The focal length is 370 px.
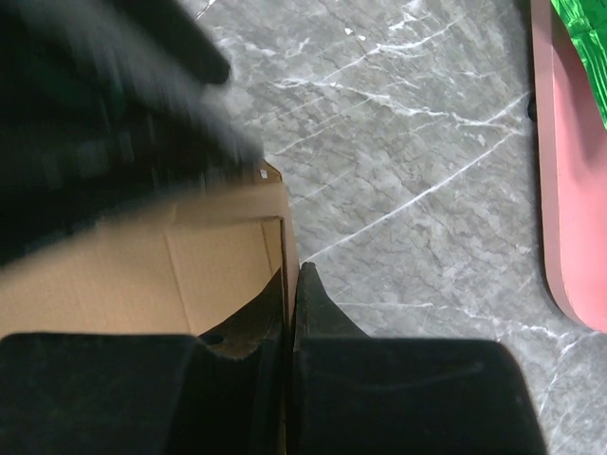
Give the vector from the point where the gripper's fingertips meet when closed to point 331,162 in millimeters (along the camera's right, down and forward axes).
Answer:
(19, -61, 102)

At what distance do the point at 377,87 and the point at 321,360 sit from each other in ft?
0.82

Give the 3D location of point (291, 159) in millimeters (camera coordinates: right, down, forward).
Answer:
(-12, -43, 243)

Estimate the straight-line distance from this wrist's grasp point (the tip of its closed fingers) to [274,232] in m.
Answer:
0.10

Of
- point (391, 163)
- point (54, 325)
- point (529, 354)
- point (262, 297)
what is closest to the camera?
point (262, 297)

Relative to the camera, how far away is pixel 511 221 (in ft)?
1.02

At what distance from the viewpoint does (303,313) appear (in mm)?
92

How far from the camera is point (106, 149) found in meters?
0.07

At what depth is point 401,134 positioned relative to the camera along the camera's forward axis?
0.871 ft

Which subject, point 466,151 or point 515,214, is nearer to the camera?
point 466,151

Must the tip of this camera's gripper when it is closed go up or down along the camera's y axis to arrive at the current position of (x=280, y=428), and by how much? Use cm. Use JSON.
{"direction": "down", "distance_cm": 2.5}

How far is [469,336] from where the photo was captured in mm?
313

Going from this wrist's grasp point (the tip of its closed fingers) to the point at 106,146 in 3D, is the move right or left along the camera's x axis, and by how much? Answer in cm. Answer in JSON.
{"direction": "left", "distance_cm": 3.3}

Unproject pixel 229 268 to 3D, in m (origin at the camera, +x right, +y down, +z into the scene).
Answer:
(-0.051, 0.028, 0.238)

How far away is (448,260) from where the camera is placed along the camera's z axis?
0.966ft

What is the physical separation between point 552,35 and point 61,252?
1.137 ft

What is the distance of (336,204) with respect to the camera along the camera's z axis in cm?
25.7

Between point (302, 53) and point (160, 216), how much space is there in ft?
0.44

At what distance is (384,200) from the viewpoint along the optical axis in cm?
26.8

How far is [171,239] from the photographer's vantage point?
0.734ft

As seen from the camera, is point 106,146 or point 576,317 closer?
point 106,146

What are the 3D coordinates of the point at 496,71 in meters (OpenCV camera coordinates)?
(0.143, -0.118, 0.284)

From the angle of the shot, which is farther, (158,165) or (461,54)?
(461,54)

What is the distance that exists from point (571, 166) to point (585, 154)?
0.02 meters

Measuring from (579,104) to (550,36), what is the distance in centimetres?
5.6

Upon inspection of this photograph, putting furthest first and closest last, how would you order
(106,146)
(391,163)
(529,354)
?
(529,354), (391,163), (106,146)

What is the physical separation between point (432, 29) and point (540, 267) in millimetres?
222
